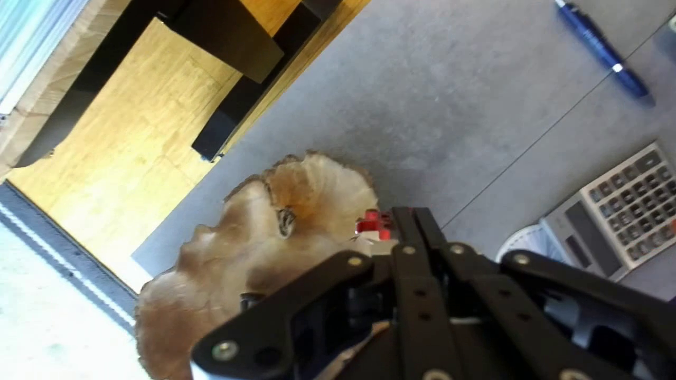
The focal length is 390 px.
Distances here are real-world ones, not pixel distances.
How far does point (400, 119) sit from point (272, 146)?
141mm

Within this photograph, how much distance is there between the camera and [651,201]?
0.392 metres

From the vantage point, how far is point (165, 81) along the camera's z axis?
124.0 cm

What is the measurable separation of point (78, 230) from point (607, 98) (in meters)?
1.514

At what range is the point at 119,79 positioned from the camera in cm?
124.5

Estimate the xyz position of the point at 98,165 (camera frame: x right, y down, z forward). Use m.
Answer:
(-0.809, -0.088, 1.292)

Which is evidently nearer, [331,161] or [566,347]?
[566,347]

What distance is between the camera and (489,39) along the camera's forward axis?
396mm

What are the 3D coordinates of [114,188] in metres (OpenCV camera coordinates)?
(-0.760, -0.014, 1.302)

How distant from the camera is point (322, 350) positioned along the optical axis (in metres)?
0.108

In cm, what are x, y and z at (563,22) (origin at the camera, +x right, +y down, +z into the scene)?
(22.3, -17.1, 39.0)

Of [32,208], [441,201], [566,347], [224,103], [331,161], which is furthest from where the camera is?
[32,208]

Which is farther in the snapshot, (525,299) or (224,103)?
(224,103)

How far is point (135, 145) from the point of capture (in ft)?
4.190

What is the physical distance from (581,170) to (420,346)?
40.7 centimetres

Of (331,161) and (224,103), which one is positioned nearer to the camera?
(331,161)

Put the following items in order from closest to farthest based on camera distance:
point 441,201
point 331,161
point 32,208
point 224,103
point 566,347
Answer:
1. point 566,347
2. point 331,161
3. point 441,201
4. point 224,103
5. point 32,208

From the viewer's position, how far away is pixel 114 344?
1356mm

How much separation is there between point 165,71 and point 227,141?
0.339 meters

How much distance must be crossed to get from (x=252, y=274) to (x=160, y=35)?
42.74 inches

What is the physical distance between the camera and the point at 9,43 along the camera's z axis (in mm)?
385

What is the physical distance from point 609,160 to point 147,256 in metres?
0.519

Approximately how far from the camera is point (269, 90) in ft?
3.571
